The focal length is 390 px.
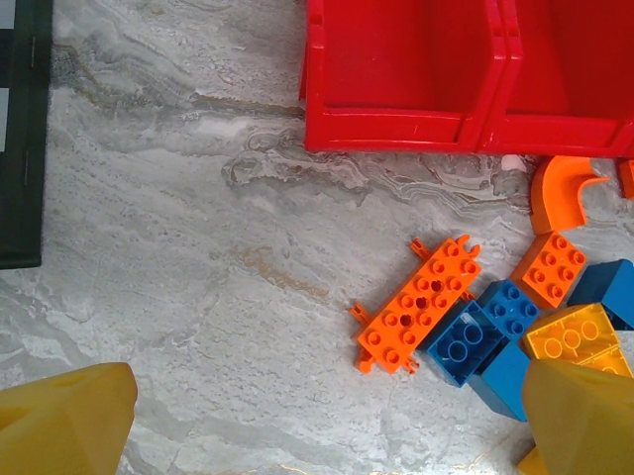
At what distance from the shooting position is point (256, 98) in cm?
28.9

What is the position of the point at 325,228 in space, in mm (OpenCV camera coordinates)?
(3, -7, 275)

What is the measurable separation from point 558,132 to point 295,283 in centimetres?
21.4

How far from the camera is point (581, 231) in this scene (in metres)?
0.30

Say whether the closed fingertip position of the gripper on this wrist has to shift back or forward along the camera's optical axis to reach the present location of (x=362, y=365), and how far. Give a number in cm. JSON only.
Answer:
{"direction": "forward", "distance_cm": 14.7}

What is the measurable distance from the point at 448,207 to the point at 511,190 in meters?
0.06

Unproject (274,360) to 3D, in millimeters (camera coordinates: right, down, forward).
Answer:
(-30, 79, 250)

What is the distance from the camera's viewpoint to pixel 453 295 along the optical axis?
258mm

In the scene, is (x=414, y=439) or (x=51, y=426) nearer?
(x=51, y=426)

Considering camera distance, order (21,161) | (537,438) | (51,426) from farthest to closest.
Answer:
1. (21,161)
2. (537,438)
3. (51,426)

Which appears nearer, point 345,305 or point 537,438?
point 537,438

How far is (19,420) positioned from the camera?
0.07 meters

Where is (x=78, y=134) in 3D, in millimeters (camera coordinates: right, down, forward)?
(-166, -71, 263)

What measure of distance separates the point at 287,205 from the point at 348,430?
15.5 cm

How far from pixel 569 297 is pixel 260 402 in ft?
0.79

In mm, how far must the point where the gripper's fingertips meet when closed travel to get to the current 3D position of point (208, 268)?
181

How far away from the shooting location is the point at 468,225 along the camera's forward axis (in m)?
0.29

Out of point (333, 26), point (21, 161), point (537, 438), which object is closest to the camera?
point (537, 438)

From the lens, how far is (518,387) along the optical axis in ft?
0.78

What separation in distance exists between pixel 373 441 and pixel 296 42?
0.30 m

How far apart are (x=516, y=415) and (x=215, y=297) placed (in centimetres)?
20.2

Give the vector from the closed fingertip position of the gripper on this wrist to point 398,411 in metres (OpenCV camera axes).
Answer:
(0.049, 0.079, 0.162)

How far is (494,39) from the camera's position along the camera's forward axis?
23.3cm

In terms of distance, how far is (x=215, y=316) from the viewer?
251mm

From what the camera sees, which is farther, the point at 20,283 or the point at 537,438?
the point at 20,283

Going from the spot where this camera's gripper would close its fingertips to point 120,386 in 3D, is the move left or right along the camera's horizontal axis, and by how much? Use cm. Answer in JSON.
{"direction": "left", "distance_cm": 4.7}

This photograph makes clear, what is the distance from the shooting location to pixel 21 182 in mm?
226
